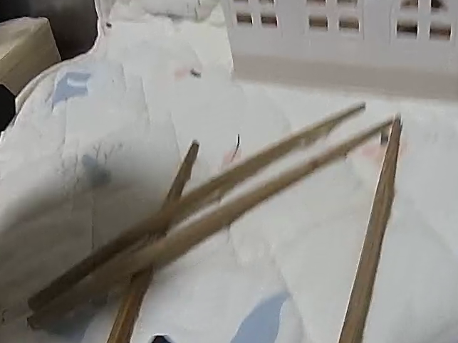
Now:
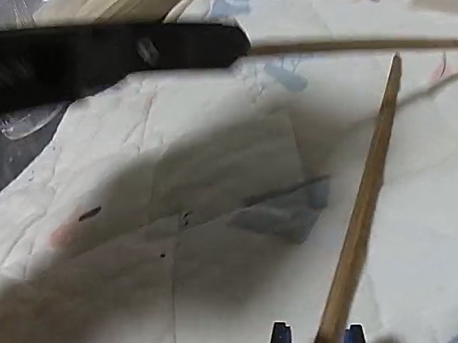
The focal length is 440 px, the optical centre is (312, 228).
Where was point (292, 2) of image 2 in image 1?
[125, 81]
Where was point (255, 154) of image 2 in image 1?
[58, 254]
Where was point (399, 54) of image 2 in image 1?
[198, 140]
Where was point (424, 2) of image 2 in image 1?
[243, 74]
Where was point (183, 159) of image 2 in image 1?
[6, 257]
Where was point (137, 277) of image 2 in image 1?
out of view
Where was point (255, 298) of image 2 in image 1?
out of view
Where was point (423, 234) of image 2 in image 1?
[174, 332]
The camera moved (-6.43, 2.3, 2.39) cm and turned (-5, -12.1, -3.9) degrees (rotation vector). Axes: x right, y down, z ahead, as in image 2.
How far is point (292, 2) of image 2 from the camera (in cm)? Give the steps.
Match in image 1: (125, 81)
Lens distortion: too large to triangulate
Depth ≈ 34.7 cm
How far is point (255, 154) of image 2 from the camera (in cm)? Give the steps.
Match in image 1: (58, 254)
Lens distortion: too large to triangulate
Depth ≈ 21.4 cm
